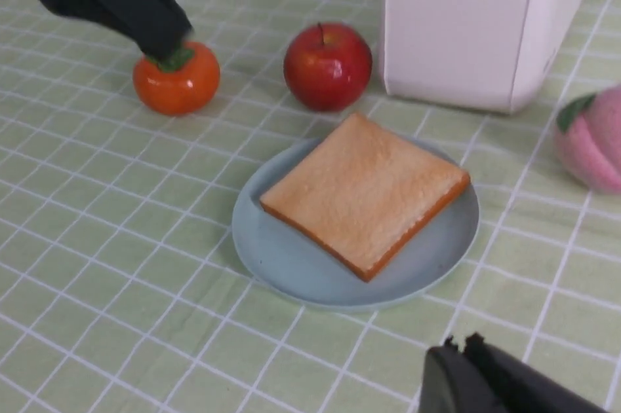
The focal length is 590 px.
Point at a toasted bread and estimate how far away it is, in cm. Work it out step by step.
Pixel: (362, 194)
Opposite edges: (313, 240), (413, 144)
Size in the image = √((413 - 313)² + (240 - 144)²) = 139 px
True size ≈ 11.0 cm
Depth = focal length · true size / size in the image = 590 · 11.0 / 139 = 46.7 cm
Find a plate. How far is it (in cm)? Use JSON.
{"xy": [286, 260], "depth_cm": 46.3}
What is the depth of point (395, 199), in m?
0.443
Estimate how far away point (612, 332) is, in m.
0.368
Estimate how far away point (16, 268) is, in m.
0.539
